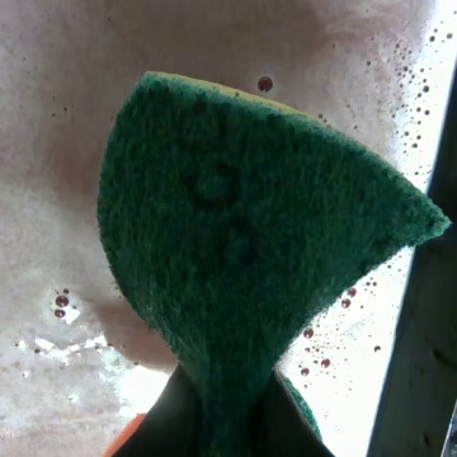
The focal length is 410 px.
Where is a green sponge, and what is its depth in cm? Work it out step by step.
Location: (254, 210)
Opposite edges: (108, 145), (308, 320)
Apparent span = sqrt((308 - 108)^2 + (320 - 145)^2) = 266 px
Real span ≈ 5.3 cm
Distance from the camera = focal length * real span / apparent span = 410 * 5.3 / 266 = 8.2 cm
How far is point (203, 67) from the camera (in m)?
0.12
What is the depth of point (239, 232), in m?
0.07
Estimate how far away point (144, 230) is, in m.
0.08
